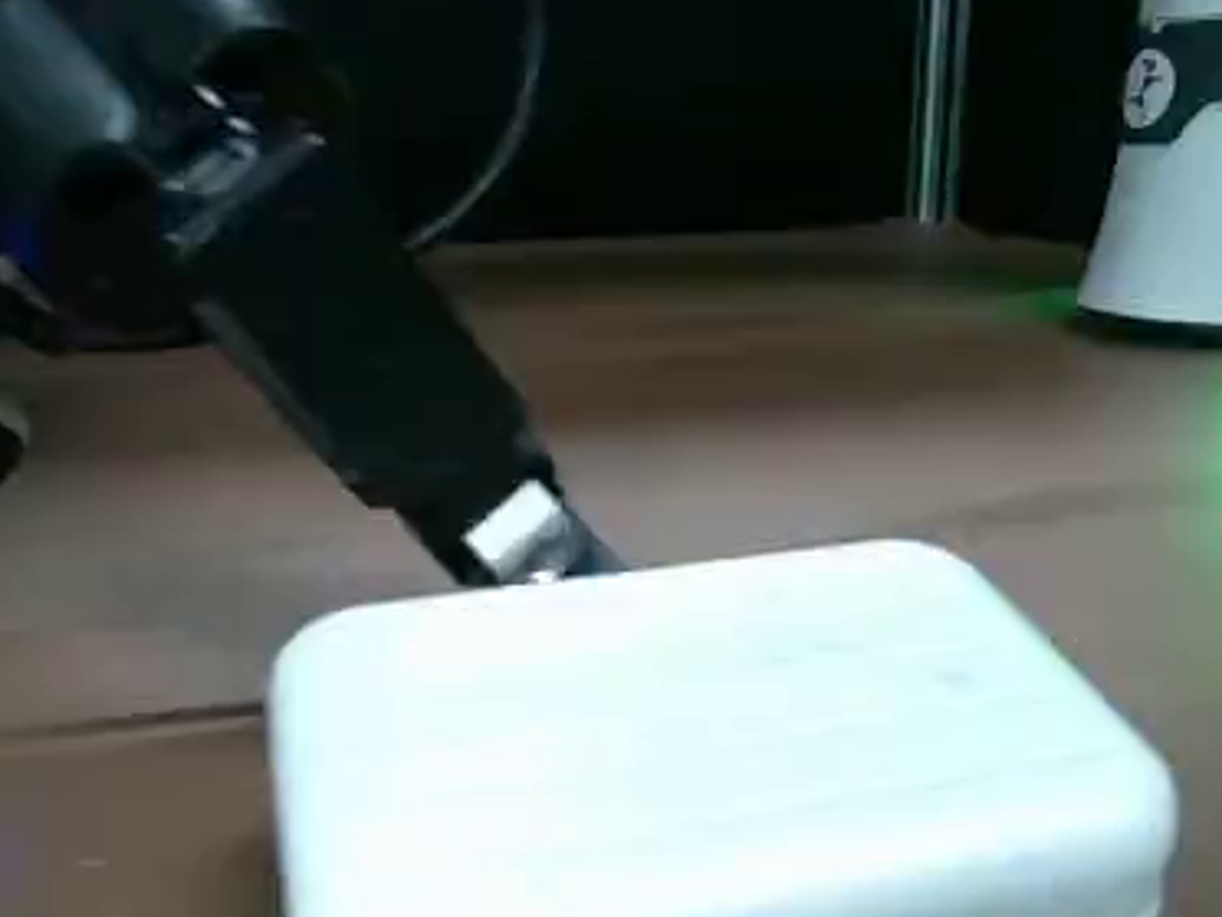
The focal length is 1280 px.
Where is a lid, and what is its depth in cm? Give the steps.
Pixel: (678, 800)
Edges: (283, 861), (1151, 755)
Size in pixels = sqrt((1151 - 283)^2 + (861 - 755)^2) = 874 px
Actual size: about 10.6 cm
Depth = focal length * actual size / size in pixels = 1280 * 10.6 / 874 = 15.5 cm
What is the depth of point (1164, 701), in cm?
26.0
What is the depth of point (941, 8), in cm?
123.3
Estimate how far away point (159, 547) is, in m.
0.363
